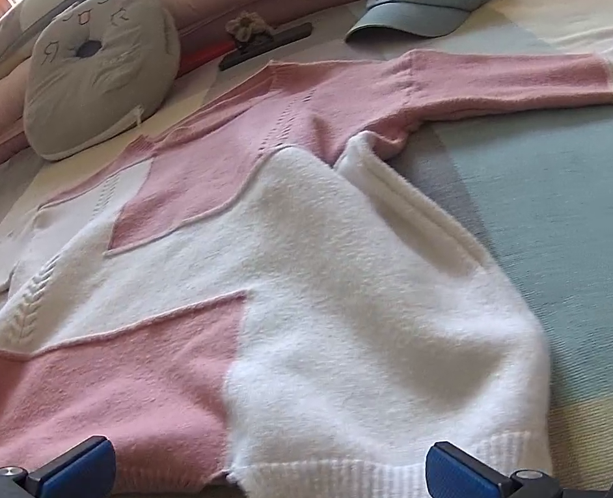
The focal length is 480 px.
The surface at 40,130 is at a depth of 0.726m.
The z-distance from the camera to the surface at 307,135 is 0.364m.
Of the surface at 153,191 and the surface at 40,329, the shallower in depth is the surface at 40,329.
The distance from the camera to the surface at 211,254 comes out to 0.323m.
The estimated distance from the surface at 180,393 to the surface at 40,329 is 0.166m.
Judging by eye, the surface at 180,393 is 0.235m from the camera.
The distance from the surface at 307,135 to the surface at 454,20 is 0.342m.
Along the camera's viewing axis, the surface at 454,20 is 0.555m out.
